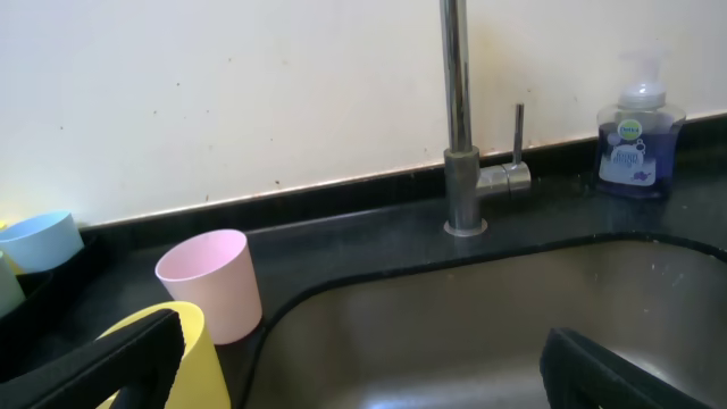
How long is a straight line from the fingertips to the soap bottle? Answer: 433 millimetres
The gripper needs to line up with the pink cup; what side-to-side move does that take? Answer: 123 millimetres to the left
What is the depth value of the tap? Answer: 382 millimetres
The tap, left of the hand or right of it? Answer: right
